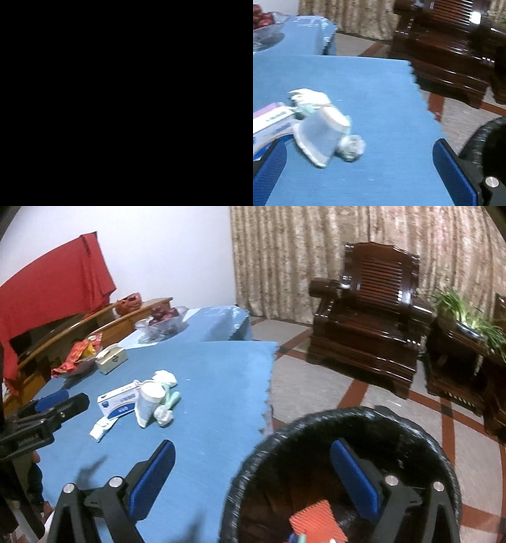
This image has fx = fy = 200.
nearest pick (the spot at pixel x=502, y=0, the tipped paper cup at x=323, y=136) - the tipped paper cup at x=323, y=136
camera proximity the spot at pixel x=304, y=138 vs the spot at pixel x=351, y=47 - the spot at pixel x=304, y=138
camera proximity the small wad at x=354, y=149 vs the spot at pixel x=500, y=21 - the small wad at x=354, y=149
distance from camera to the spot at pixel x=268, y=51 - 58 centimeters
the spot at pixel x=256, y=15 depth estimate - 55 centimeters
